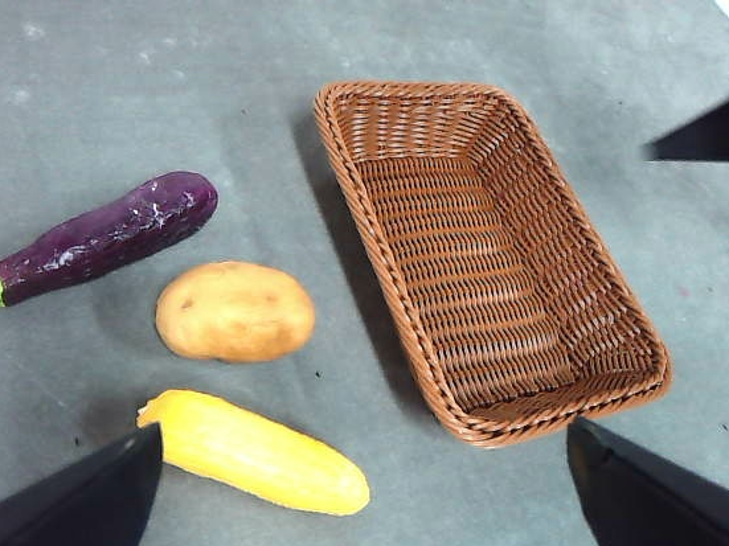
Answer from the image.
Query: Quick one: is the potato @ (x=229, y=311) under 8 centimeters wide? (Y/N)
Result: Y
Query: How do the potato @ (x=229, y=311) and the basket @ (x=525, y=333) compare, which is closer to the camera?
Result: The potato
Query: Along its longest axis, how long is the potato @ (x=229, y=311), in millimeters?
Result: About 92 millimeters
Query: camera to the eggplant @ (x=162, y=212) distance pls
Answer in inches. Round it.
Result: About 15 inches
